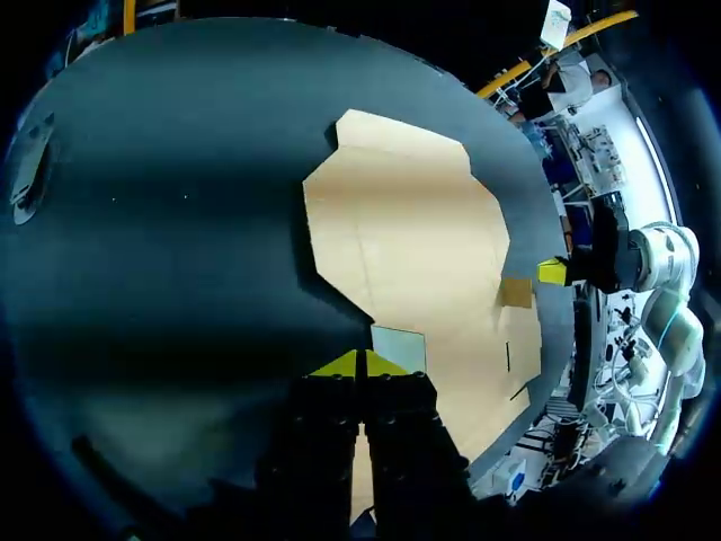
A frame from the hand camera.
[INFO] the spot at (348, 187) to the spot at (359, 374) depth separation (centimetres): 8.0
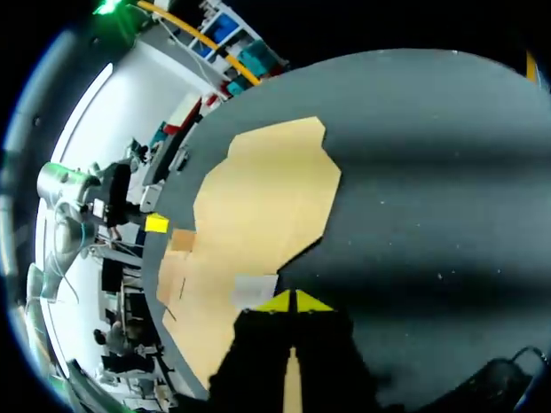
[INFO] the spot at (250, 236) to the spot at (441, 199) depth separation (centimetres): 10.8
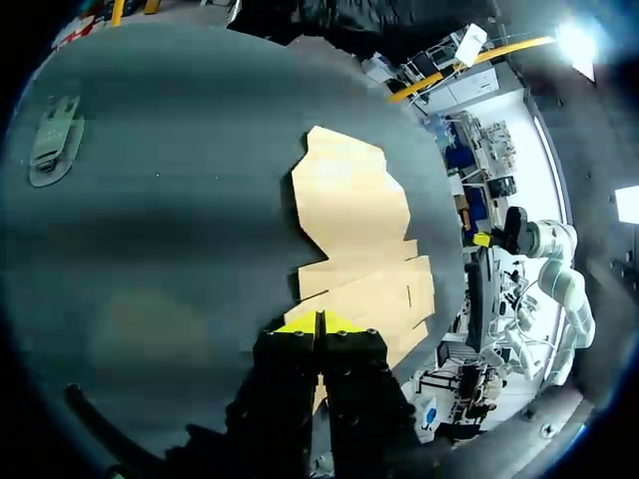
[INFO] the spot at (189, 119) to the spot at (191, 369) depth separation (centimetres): 3.3
